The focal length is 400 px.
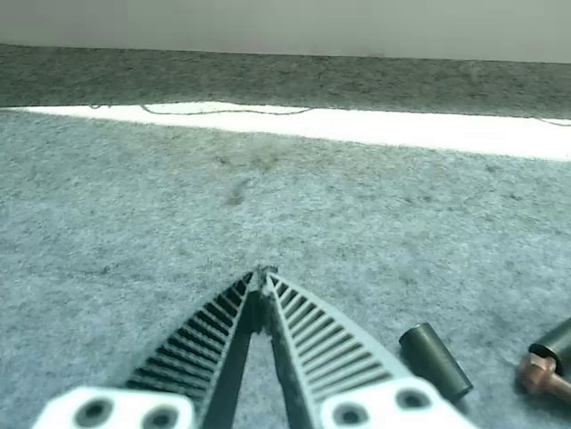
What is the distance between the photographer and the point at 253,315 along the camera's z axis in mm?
124

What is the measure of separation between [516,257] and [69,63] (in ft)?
1.507

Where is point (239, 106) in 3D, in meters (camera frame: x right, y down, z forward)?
(-0.042, -0.097, 0.367)

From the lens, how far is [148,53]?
0.447 metres

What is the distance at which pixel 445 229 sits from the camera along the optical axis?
0.259 meters

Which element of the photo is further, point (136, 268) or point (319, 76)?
point (319, 76)

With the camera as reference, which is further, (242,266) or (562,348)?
(242,266)

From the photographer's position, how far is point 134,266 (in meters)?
0.246

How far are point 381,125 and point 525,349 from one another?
7.95 inches

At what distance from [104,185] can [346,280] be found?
7.47 inches

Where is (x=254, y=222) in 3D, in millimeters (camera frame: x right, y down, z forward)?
(-21, 5, 267)

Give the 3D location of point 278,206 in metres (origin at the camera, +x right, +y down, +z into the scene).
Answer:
(-0.005, -0.005, 0.276)

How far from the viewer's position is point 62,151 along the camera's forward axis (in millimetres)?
328

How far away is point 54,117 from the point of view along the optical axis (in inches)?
14.28

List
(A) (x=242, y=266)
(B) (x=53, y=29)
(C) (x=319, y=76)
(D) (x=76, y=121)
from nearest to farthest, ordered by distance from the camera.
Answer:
1. (A) (x=242, y=266)
2. (D) (x=76, y=121)
3. (C) (x=319, y=76)
4. (B) (x=53, y=29)

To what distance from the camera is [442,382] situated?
0.182m

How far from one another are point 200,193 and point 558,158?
0.271 meters

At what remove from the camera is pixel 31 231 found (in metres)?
0.268

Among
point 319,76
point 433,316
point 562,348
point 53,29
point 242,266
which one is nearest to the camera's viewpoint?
point 562,348

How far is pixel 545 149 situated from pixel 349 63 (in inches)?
7.93

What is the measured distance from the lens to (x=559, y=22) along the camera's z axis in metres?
0.382

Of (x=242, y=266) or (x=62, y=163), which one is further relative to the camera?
(x=62, y=163)

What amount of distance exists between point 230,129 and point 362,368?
0.285m
